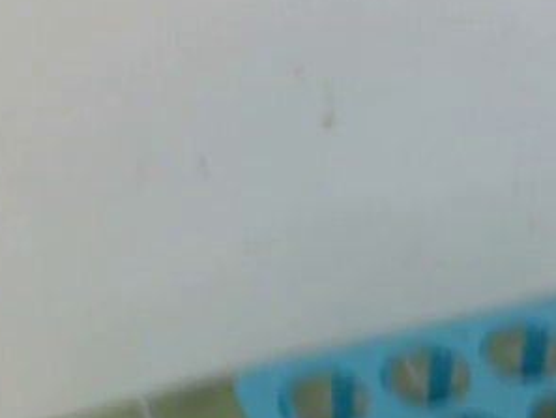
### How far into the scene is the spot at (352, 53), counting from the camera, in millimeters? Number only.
350

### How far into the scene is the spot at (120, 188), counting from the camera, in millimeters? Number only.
353

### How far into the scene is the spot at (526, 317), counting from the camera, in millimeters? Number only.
359

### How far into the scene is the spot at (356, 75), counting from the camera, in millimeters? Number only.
355

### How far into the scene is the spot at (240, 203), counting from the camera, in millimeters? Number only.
370

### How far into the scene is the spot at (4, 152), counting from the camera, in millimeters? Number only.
335

